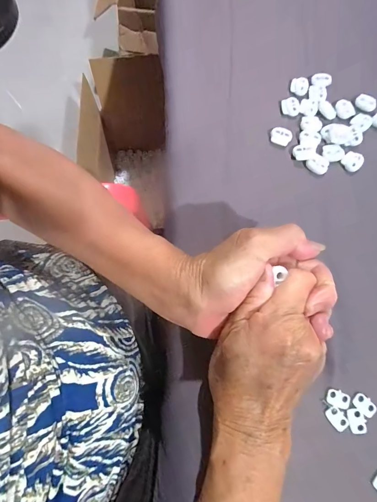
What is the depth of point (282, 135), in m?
0.309
